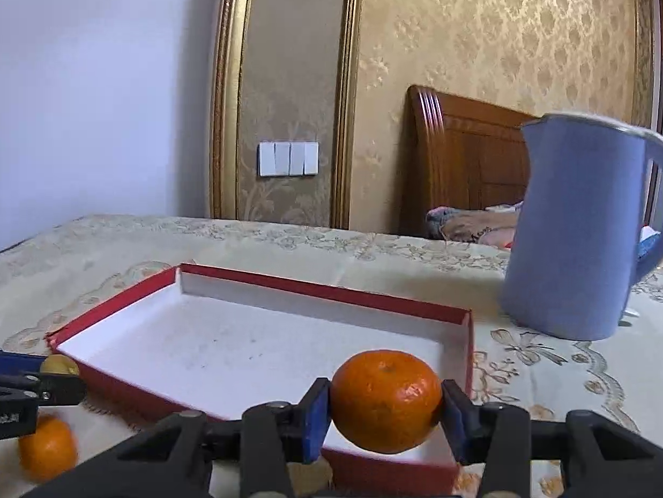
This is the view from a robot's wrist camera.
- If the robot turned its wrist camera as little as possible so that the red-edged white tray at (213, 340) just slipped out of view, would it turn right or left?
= right
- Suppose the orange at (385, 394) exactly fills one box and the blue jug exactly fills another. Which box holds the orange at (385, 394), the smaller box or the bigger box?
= the smaller box
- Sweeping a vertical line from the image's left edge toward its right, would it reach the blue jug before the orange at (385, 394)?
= no
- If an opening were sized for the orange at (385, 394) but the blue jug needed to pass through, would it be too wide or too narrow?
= too narrow
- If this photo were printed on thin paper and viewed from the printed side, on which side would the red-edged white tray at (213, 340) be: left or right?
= left
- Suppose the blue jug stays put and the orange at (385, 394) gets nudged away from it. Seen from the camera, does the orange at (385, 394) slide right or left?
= left
